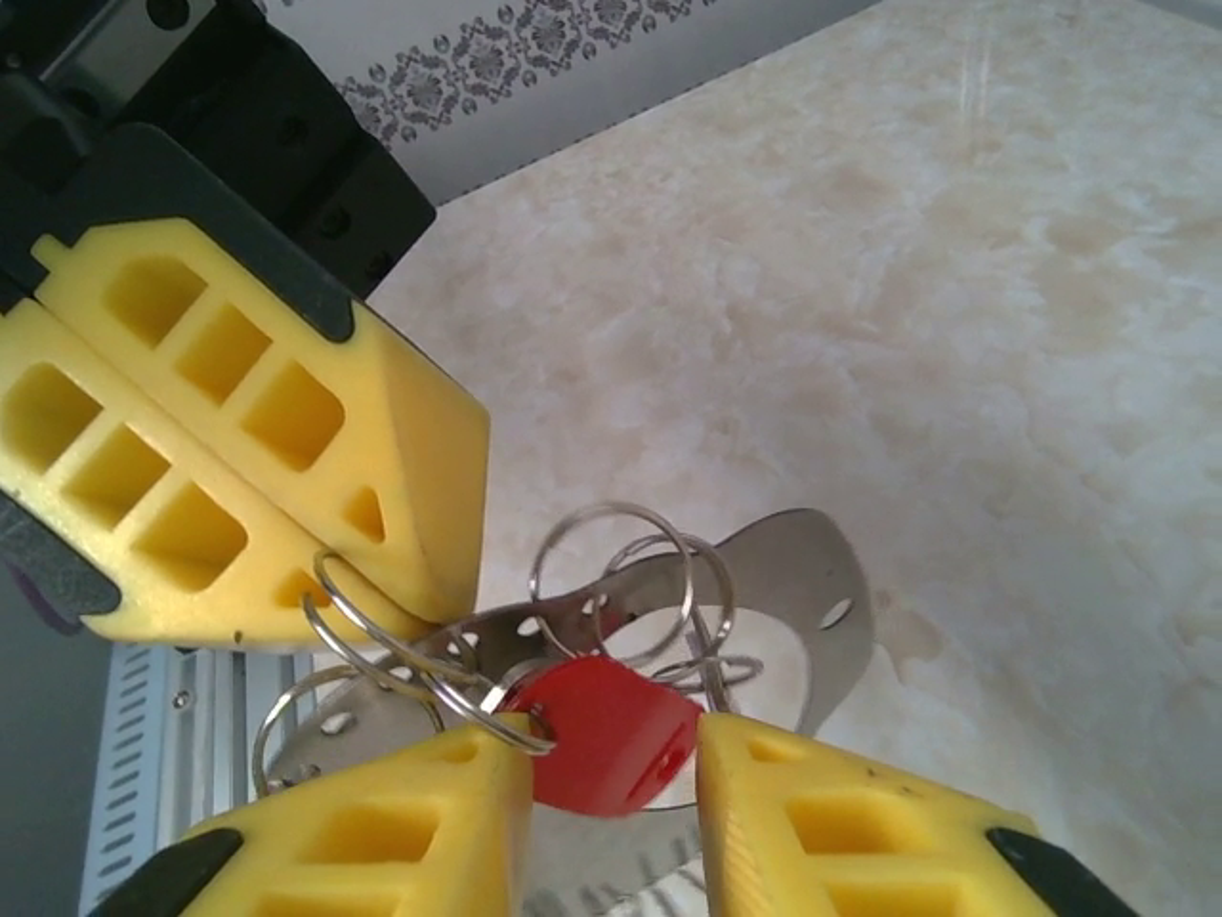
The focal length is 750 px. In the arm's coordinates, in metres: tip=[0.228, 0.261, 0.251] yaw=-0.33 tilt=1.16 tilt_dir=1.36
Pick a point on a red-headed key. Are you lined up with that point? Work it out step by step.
Red-headed key: pixel (608, 736)
Spot straight below the gripper: (650, 792)
Gap right in the picture ≈ -0.004 m
Gap up in the picture ≈ 0.006 m
Picture right, in the arm's axes = (cos(yaw), sin(yaw)) = (cos(-0.33), sin(-0.33)) = (0.946, -0.324)
Picture up, in the arm's axes = (-sin(yaw), cos(yaw)) = (0.324, 0.946)
Move = gap right × picture right + gap up × picture up = -0.004 × (0.946, -0.324) + 0.006 × (0.324, 0.946) = (-0.002, 0.007) m
New position = tip + move = (0.228, 0.261) + (-0.002, 0.007) = (0.226, 0.268) m
Distance to move = √((-0.002)² + 0.007²) = 0.007 m
Lined up (within 0.02 m)? 0.007 < 0.02, so yes
